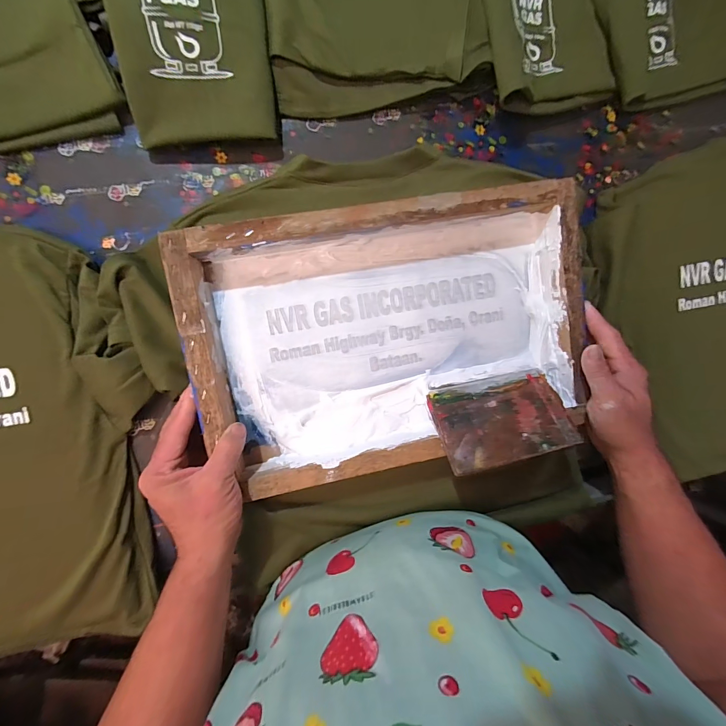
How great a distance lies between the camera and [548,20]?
0.415 meters

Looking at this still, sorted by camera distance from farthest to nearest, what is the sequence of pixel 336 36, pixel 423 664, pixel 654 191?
1. pixel 654 191
2. pixel 336 36
3. pixel 423 664

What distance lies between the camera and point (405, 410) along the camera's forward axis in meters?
0.426

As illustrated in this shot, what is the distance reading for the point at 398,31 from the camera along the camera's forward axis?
15.42 inches

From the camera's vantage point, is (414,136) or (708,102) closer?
(414,136)

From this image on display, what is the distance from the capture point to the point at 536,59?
1.363 ft

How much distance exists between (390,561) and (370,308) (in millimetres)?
261

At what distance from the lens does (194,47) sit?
34.7 centimetres

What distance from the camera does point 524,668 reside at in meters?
0.230

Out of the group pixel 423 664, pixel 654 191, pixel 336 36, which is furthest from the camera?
pixel 654 191

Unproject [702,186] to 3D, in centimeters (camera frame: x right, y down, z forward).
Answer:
(43.1, -22.4, 45.2)

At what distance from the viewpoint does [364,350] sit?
410 millimetres

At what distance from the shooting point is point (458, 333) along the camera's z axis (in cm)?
42.6

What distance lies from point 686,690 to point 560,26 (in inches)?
25.00

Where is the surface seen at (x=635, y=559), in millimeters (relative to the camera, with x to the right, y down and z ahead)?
(286, 206, 373)

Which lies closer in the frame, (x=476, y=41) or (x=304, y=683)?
(x=304, y=683)

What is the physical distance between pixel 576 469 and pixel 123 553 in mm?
559

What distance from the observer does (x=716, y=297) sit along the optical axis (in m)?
0.474

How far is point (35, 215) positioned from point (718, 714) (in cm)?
68.1

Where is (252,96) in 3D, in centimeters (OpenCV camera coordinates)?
(-11.5, -27.7, 36.9)

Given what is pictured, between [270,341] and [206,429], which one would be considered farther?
[270,341]

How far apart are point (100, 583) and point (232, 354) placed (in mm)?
283

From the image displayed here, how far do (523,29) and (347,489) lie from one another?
56.8 centimetres
